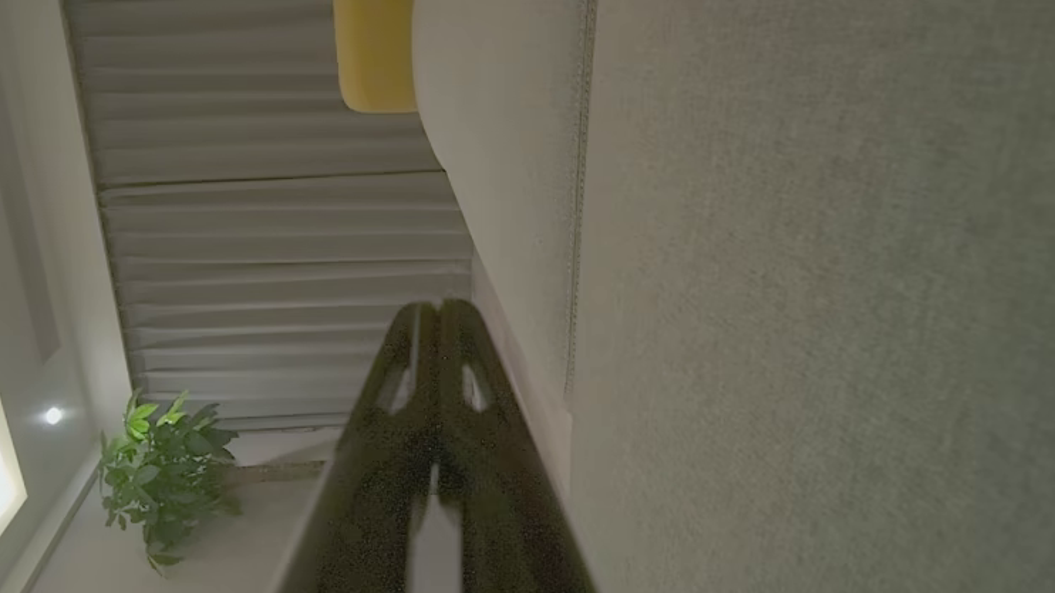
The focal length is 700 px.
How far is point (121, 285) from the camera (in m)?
3.67
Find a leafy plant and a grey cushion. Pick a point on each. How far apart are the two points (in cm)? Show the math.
Leafy plant: at (167, 461), depth ≈ 330.2 cm
Grey cushion: at (957, 400), depth ≈ 14.1 cm
Difference across the image ≈ 161.0 cm
Depth difference = 330.2 − 14.1 = 316.1 cm
Distance = √(difference across the image² + depth difference²) = √(161.0² + 316.1²) = 354.7 cm
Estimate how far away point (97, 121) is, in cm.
340.4
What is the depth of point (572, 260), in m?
0.60
